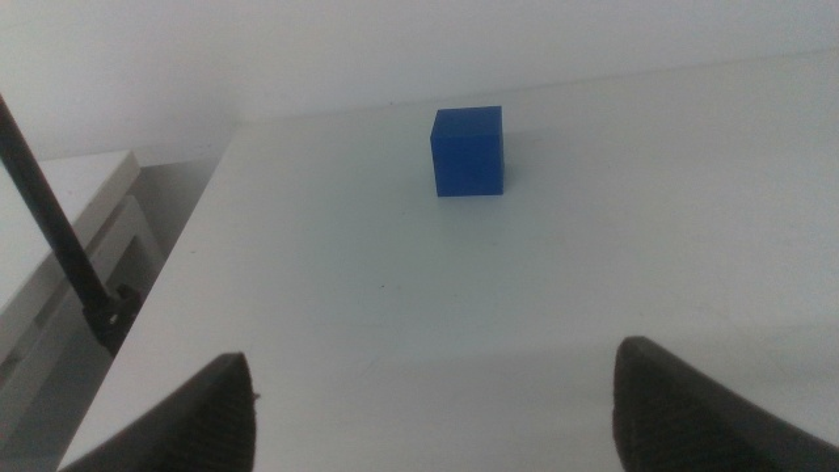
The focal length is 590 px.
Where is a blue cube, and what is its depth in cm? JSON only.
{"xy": [468, 152], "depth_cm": 40.9}
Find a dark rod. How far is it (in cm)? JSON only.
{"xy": [54, 224], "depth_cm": 41.2}
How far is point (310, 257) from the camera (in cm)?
40.0
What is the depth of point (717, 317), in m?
0.31
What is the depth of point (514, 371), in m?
0.29
